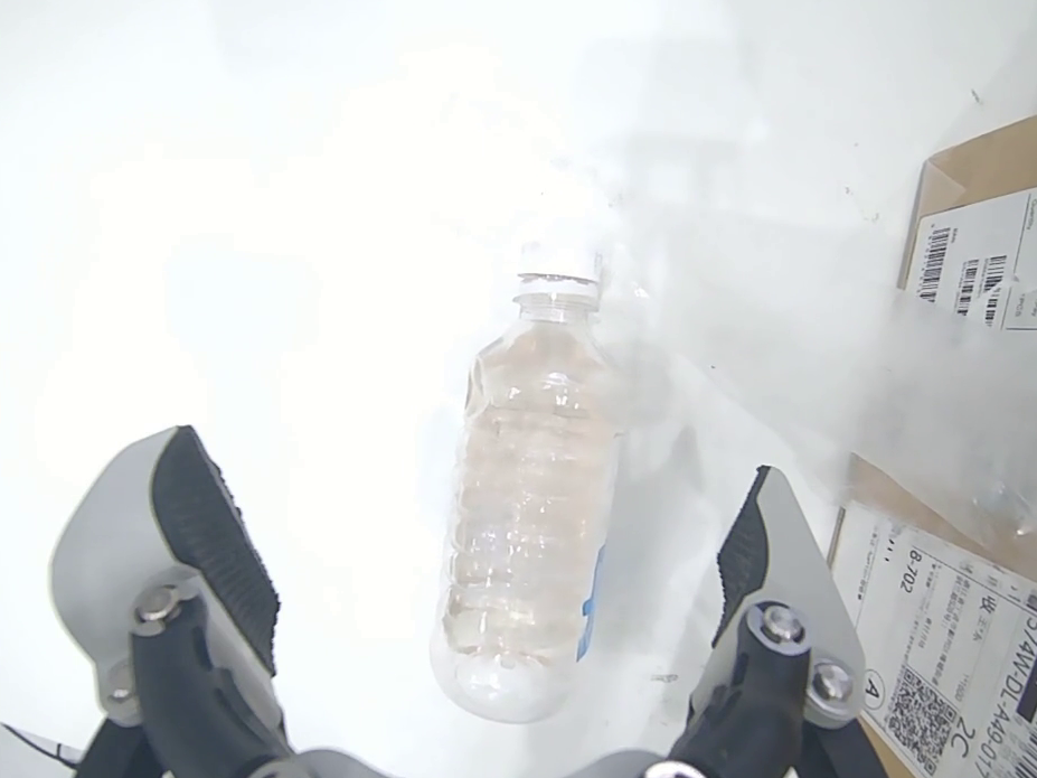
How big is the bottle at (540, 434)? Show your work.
Actual span ≈ 17.6 cm
Opposite edges: (502, 719), (567, 241)
Span in pixels = √((567 − 502)² + (719 − 241)²) = 482 px
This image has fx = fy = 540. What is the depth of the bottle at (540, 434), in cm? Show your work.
Distance = focal length × actual span ÷ span in pixels = 540 × 17.6 ÷ 482 = 19.7 cm
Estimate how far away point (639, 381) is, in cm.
23.4
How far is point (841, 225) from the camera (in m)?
0.21
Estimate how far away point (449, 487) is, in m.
0.25
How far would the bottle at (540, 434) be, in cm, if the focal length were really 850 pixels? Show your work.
Distance = focal length × actual span ÷ span in pixels = 850 × 17.6 ÷ 482 = 31.0 cm
